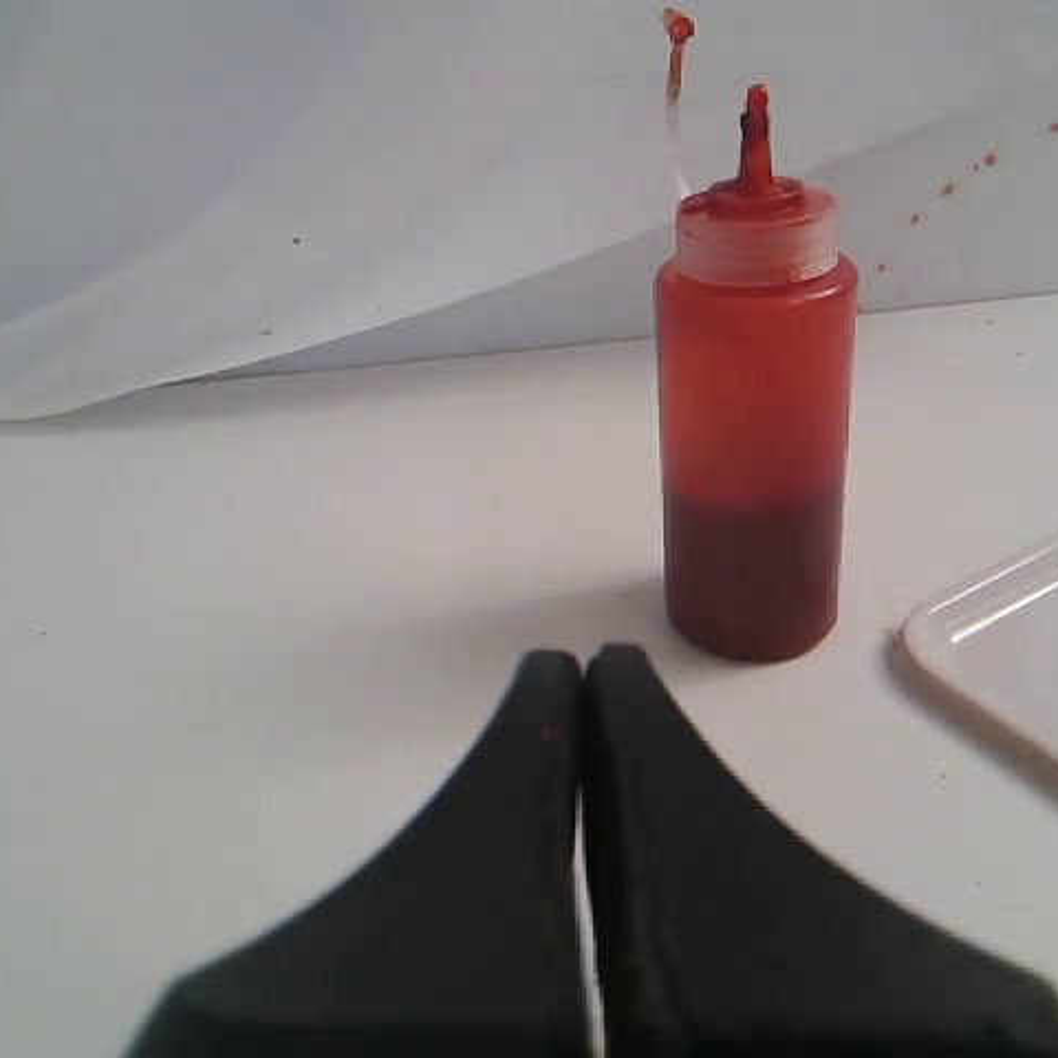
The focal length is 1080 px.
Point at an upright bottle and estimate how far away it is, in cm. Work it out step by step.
Location: (754, 474)
Endpoints: (657, 368), (851, 378)
Size in pixels = √((851 − 657)² + (378 − 368)²) = 194 px
Physical size ≈ 6.5 cm
Depth = focal length × physical size / size in pixels = 1080 × 6.5 / 194 = 36.2 cm
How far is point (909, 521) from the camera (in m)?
0.482
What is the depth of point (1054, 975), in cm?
28.7
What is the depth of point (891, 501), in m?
0.498
